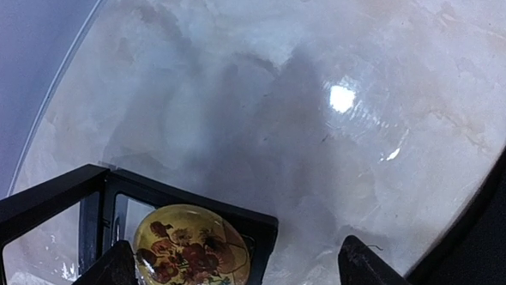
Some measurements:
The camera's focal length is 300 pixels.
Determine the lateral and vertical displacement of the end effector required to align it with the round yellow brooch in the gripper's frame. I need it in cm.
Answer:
1.6cm left, then 0.2cm down
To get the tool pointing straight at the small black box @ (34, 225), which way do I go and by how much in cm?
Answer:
5.6cm left, then 2.8cm up
